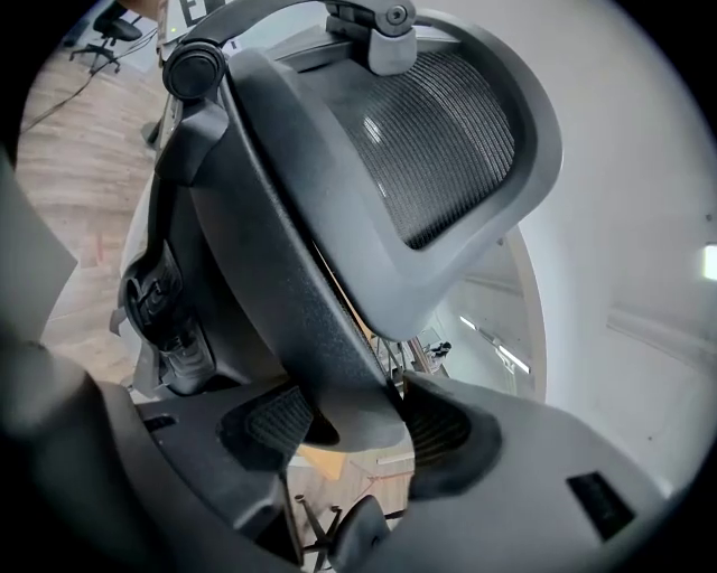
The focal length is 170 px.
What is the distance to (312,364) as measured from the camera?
0.222 feet

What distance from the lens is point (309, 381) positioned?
0.070 meters

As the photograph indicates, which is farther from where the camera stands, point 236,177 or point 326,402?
point 326,402

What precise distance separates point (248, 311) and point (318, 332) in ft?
0.096

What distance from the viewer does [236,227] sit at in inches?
1.98

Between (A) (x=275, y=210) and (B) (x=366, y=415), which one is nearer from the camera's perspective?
(A) (x=275, y=210)

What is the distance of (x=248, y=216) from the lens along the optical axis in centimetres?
5.0

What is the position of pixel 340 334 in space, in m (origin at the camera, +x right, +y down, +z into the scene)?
(-0.007, 0.018, 0.064)

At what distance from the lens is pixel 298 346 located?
64mm

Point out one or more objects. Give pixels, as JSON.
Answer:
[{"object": "headrest", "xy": [437, 135]}]

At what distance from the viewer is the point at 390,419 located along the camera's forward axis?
0.079 m

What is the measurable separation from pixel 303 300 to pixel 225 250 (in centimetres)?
3.5

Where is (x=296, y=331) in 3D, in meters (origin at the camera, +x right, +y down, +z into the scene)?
(-0.024, 0.017, 0.062)

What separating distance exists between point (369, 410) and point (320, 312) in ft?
0.199

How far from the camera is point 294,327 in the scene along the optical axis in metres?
0.061

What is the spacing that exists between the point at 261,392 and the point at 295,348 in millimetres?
25

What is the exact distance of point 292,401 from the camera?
71 millimetres
